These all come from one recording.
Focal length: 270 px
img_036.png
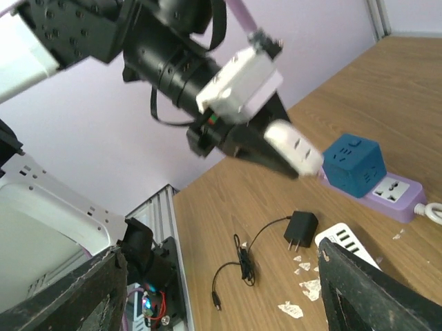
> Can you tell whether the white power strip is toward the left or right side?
right
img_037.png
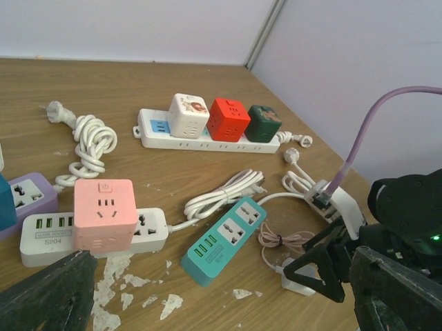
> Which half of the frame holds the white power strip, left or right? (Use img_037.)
left
